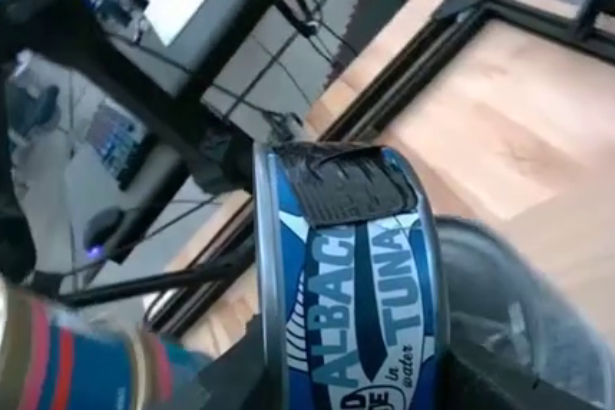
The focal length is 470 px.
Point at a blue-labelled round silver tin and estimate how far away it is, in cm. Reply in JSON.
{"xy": [353, 313], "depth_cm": 8.0}
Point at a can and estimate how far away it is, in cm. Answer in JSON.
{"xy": [22, 370], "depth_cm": 11.8}
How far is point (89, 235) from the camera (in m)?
0.964
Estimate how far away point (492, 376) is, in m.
0.077
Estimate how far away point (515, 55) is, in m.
0.558
